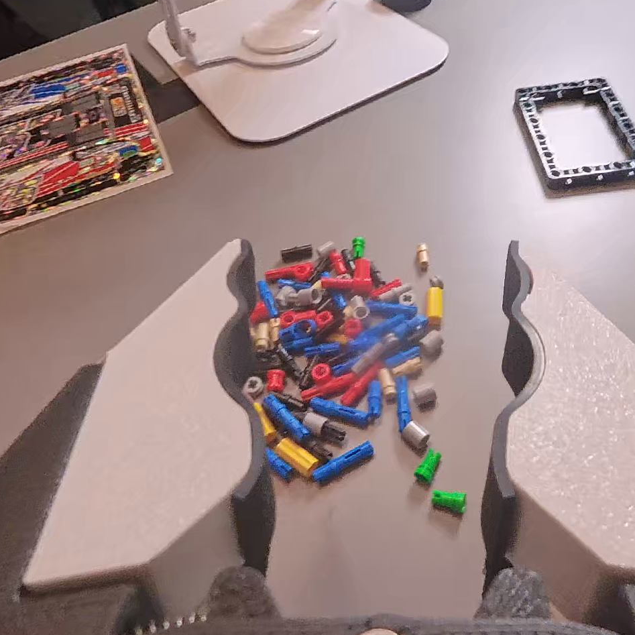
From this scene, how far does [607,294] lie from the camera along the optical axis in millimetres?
224

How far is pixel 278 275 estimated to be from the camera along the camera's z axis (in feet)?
0.878

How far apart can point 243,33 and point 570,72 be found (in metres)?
0.251

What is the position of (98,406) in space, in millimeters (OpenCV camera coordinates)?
(-32, 13, 88)

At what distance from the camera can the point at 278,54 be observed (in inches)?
15.47

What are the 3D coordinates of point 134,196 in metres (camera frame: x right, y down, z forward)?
(-0.106, -0.075, 0.335)

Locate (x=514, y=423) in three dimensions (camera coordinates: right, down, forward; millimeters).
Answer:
(30, 15, 78)

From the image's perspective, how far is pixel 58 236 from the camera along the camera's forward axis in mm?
325

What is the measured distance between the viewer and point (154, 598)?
0.219 ft

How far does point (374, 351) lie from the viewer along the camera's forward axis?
223 millimetres

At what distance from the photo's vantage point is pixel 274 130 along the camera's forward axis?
343 millimetres

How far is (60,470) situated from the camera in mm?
79

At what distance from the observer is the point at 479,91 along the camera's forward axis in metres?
0.333
